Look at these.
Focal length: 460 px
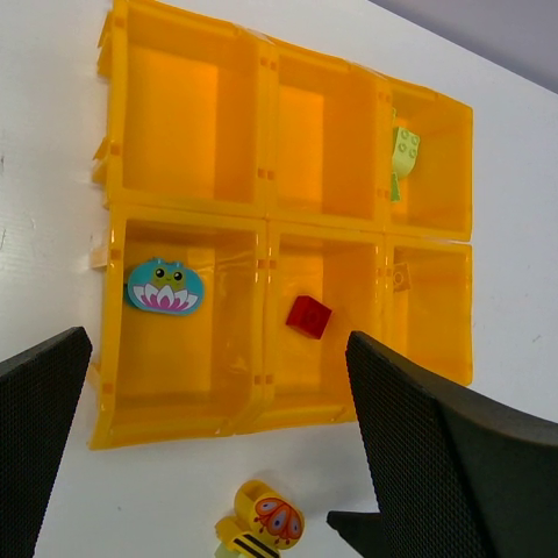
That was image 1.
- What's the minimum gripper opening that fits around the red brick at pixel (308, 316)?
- 3.8cm
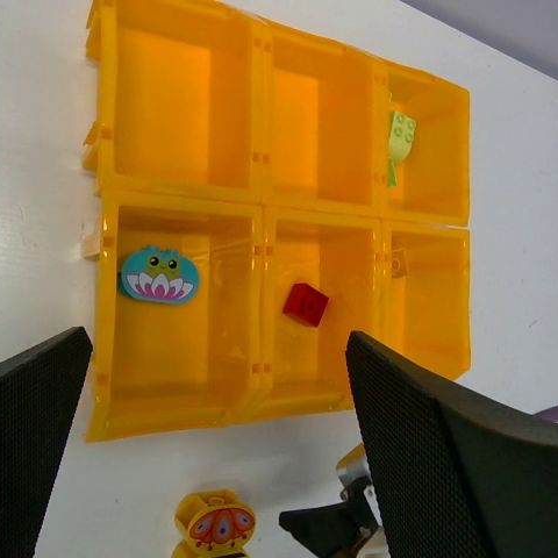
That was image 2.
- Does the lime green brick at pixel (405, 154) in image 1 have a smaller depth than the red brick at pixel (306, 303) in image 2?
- no
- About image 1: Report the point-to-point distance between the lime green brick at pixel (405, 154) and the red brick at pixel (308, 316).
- 21.6cm
